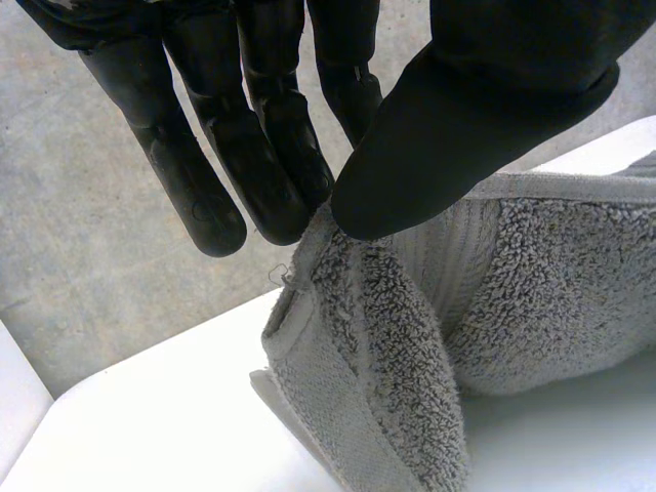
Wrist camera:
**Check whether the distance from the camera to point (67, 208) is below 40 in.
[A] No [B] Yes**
B

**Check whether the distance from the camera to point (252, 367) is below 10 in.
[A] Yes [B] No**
B

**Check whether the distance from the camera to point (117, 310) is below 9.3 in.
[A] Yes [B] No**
B

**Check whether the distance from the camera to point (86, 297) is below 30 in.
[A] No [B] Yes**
B

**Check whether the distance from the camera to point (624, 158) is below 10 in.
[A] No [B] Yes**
A

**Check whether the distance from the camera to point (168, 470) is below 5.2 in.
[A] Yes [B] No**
B

